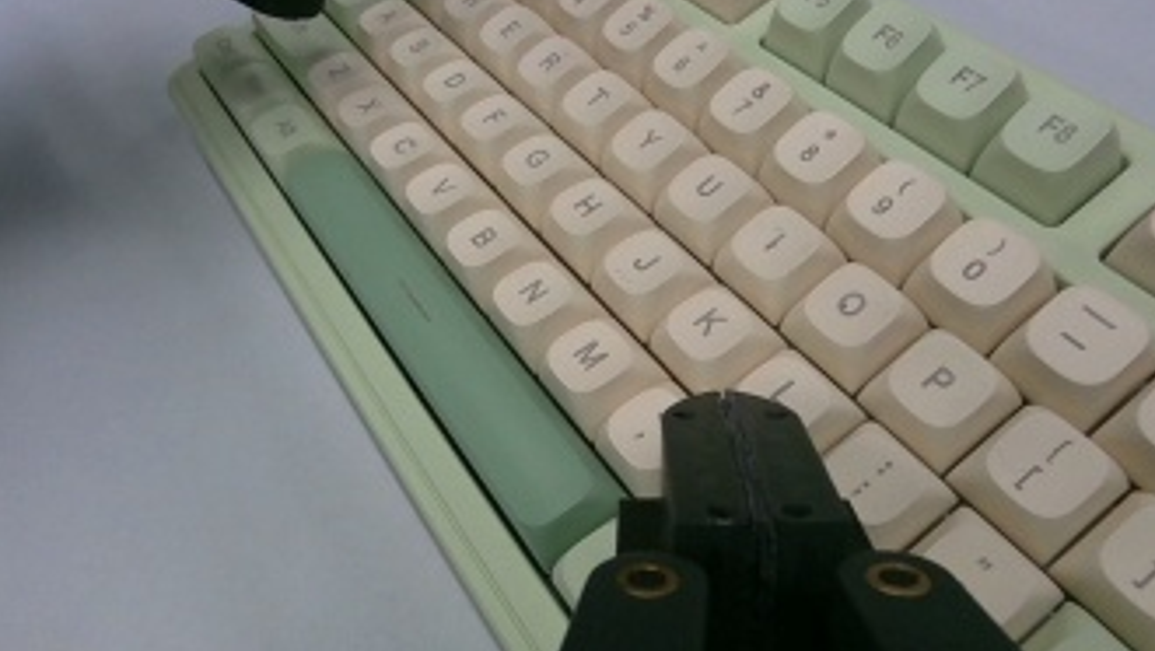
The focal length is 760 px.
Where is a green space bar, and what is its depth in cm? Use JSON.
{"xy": [537, 467], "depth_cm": 12.4}
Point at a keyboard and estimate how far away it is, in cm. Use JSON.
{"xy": [614, 201], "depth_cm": 14.8}
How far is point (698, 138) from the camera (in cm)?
15.6
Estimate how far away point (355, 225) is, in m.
0.160
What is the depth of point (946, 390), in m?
0.115
